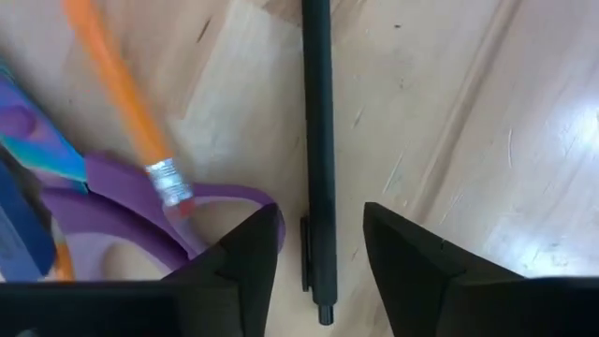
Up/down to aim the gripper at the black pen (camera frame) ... Down
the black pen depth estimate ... 0.117m
